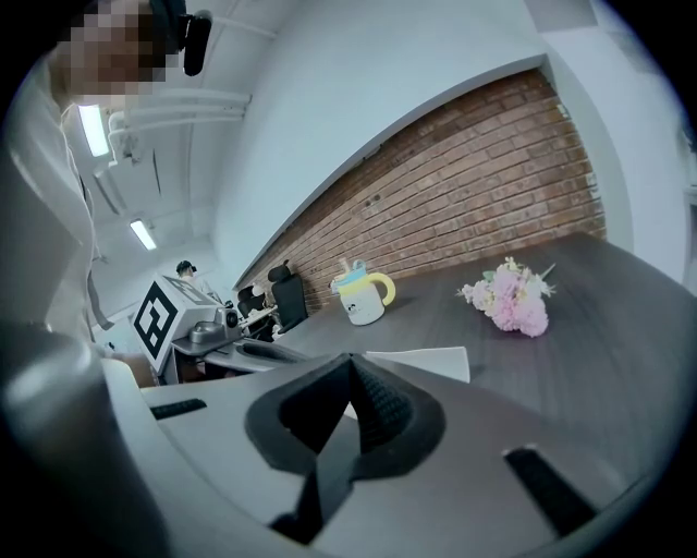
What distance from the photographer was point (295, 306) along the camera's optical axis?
4.823ft

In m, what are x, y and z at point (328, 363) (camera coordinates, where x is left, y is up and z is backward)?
(0.012, -0.051, -0.088)

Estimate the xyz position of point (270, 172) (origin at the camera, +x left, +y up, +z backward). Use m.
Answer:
(0.643, 0.840, -1.139)

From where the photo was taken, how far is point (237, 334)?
0.16 m

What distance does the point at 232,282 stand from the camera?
126.07 inches

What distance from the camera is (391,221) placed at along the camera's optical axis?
86.5 centimetres

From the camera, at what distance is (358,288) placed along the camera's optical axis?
1.577 feet

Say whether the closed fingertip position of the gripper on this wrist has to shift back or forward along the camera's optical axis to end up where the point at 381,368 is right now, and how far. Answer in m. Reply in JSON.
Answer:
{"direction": "back", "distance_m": 0.024}

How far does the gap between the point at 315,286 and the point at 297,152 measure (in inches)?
43.13

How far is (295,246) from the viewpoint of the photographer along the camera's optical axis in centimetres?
148.4

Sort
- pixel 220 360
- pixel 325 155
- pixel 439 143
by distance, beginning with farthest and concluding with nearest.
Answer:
pixel 325 155 > pixel 439 143 > pixel 220 360

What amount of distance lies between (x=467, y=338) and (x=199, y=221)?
15.144 feet

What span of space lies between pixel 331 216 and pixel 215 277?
13.221ft

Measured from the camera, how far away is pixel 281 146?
3.171 feet

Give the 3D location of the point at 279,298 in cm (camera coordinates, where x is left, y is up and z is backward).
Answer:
(72.1, -22.9, -160.7)

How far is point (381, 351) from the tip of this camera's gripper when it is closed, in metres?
0.27

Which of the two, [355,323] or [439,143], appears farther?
[439,143]

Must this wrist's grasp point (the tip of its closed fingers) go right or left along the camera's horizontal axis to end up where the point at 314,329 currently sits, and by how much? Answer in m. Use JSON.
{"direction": "left", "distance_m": 0.135}

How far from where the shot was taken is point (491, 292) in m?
0.23

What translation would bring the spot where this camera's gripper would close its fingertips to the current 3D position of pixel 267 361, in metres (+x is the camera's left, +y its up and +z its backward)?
(0.063, -0.020, -0.016)

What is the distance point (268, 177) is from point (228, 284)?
3.51m

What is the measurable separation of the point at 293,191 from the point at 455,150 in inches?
39.82

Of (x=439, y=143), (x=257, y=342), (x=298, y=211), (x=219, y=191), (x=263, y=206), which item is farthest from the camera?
(x=219, y=191)

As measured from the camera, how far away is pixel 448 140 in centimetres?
53.9

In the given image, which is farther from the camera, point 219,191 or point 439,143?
point 219,191

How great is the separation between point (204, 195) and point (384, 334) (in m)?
3.61

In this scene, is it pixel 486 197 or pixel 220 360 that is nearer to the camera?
pixel 220 360
